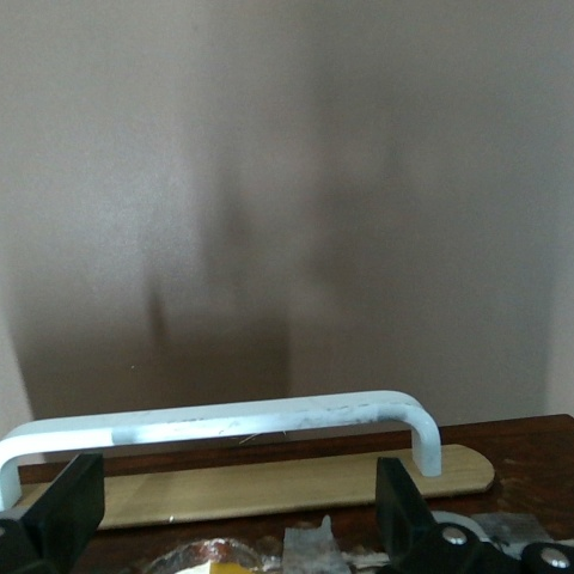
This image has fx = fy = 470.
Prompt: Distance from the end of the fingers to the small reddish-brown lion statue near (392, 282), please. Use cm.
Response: Not visible

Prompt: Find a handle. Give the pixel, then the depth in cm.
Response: (207, 425), 16cm

